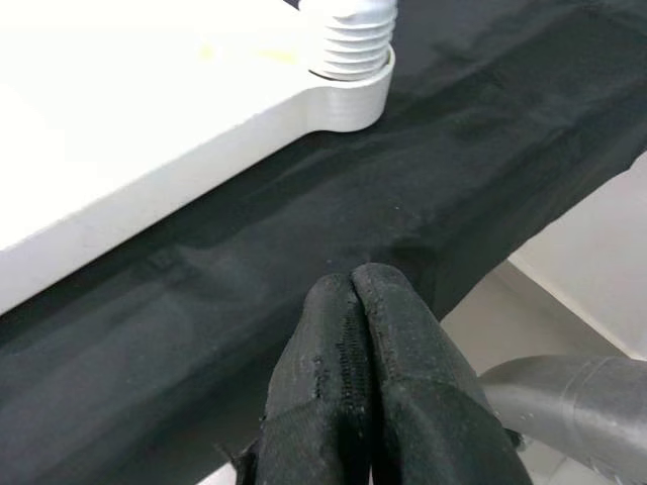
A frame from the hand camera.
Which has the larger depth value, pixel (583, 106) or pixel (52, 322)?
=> Pixel (583, 106)
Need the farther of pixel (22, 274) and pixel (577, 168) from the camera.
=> Pixel (577, 168)
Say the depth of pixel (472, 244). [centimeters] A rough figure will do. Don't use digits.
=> Twenty-three centimetres
